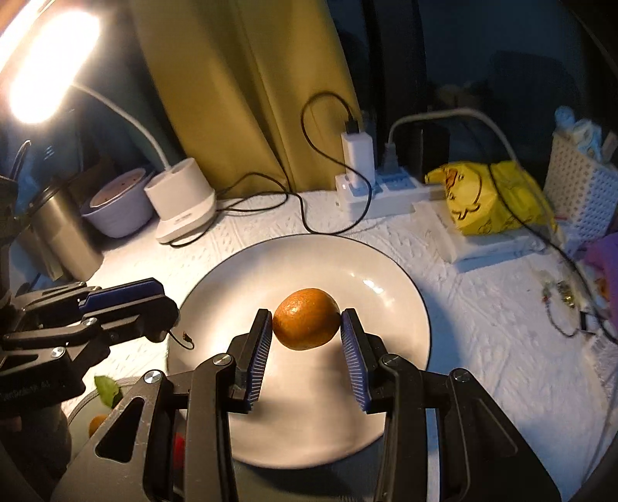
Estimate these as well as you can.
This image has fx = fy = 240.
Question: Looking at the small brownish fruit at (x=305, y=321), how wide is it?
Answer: 3.5 cm

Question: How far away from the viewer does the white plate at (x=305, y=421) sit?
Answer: 11.4 cm

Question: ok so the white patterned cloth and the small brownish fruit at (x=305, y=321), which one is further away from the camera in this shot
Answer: The white patterned cloth

